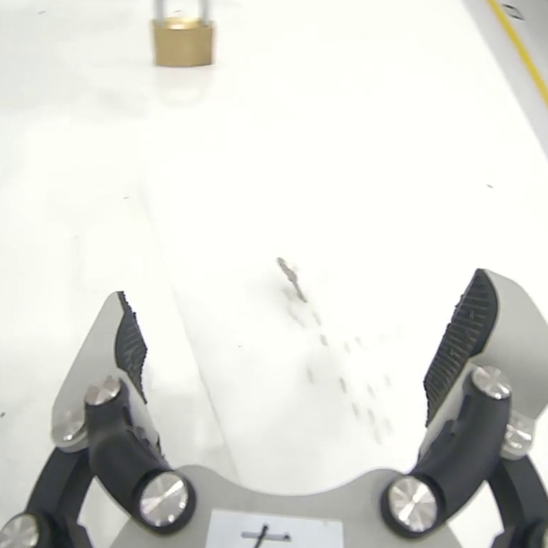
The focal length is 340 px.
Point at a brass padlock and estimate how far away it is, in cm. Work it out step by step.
Pixel: (183, 42)
Opposite edges: (152, 20), (210, 20)
Size in pixels = 210 - 152 = 58 px
True size ≈ 4.2 cm
Depth = focal length * true size / size in pixels = 340 * 4.2 / 58 = 24.6 cm
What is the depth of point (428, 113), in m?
0.306
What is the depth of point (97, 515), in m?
0.160
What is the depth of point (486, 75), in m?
0.347
